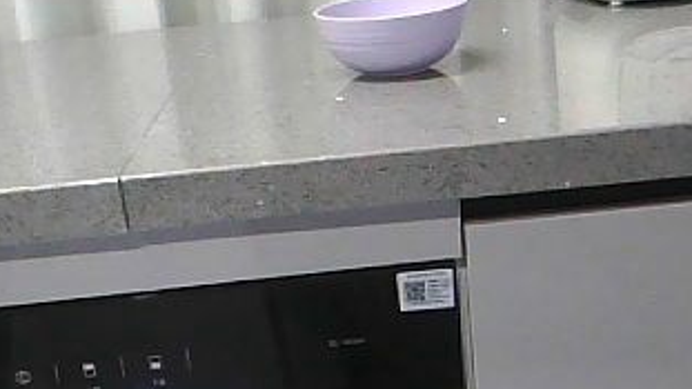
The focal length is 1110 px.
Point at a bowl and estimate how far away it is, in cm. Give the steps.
Location: (399, 32)
Edge pixels: (321, 33), (459, 33)
Size in the image = 459 - 321 = 138 px
Actual size ≈ 11.7 cm
Depth = focal length * actual size / size in the image = 1110 * 11.7 / 138 = 94.1 cm
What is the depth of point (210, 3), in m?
1.376
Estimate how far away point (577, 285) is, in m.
0.795
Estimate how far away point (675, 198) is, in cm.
77.5
